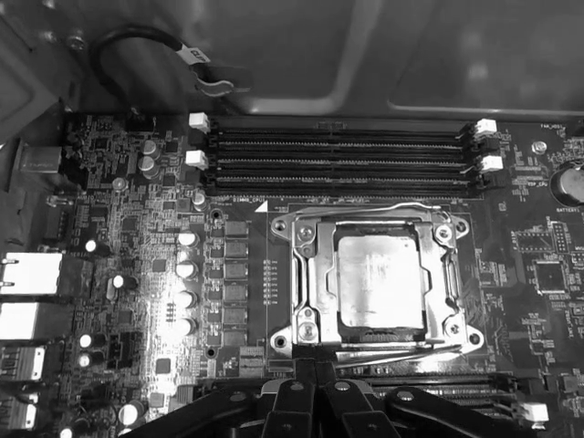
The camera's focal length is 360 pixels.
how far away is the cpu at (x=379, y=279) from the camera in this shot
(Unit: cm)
Roughly 17.4 centimetres.
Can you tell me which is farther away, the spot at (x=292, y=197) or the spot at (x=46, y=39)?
The spot at (x=292, y=197) sits farther back.
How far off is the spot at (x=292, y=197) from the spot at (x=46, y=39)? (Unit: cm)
Best guess: 12.2 centimetres.
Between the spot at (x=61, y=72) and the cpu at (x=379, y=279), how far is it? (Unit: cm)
About 16.4 centimetres apart.
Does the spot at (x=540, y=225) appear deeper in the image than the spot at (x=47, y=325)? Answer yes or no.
yes
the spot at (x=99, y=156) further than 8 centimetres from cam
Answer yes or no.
yes
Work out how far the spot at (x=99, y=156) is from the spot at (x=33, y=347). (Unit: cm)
It's about 9.7 centimetres.
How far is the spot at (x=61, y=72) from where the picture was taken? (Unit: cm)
I'd estimate 14.5 centimetres.
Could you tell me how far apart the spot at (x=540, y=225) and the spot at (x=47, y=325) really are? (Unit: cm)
Best guess: 24.5 centimetres.
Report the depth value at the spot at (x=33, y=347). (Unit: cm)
Depth: 15.2 centimetres.
